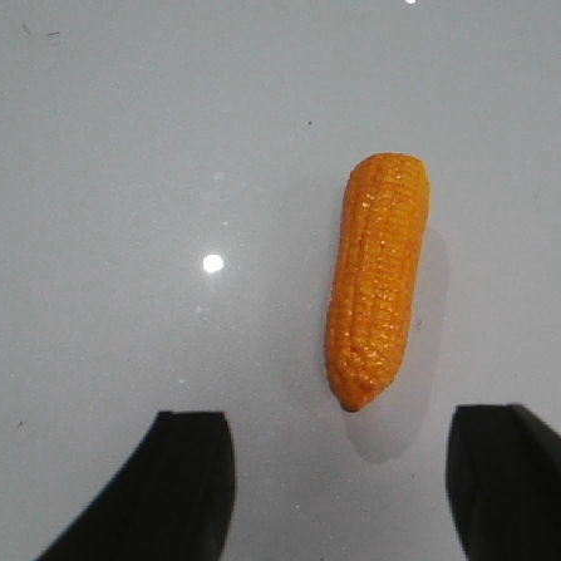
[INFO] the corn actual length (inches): 5
